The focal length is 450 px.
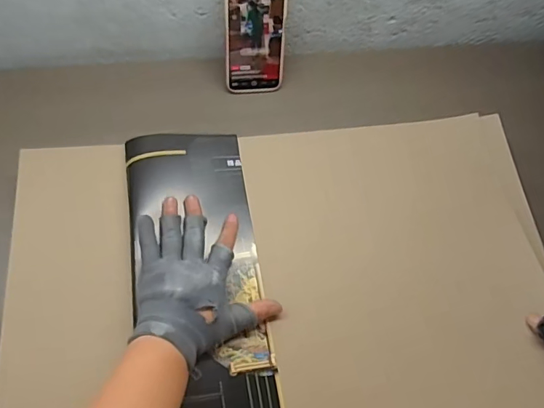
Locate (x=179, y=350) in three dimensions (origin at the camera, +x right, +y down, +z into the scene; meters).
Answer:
(-0.081, 0.128, 0.389)

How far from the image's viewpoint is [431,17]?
68.6 centimetres

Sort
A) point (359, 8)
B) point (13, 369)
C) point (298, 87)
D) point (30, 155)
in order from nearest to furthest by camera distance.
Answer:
point (13, 369), point (30, 155), point (359, 8), point (298, 87)

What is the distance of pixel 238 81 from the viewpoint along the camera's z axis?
0.64 meters

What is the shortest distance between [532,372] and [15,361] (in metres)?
0.54

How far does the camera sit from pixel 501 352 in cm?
54.4

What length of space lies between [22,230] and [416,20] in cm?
61.0

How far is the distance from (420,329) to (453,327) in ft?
0.14

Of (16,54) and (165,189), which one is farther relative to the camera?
(16,54)

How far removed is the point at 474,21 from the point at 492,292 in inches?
16.40

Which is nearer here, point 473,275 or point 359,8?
point 473,275

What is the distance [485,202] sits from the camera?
0.56 meters

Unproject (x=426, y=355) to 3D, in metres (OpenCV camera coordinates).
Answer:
(0.199, 0.196, 0.599)

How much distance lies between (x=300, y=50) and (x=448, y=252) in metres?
0.36

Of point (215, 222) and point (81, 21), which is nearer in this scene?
point (215, 222)

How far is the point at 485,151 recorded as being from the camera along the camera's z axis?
22.03 inches

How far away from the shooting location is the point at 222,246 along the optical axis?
47.5 centimetres

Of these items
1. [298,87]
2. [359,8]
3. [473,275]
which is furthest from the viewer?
[298,87]

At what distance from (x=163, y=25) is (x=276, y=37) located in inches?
6.28

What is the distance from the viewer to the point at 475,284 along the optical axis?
1.874ft

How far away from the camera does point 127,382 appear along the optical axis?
0.34 m

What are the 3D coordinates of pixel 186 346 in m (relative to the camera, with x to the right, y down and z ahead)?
(-0.076, 0.127, 0.397)

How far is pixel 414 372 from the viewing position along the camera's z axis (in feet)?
1.98
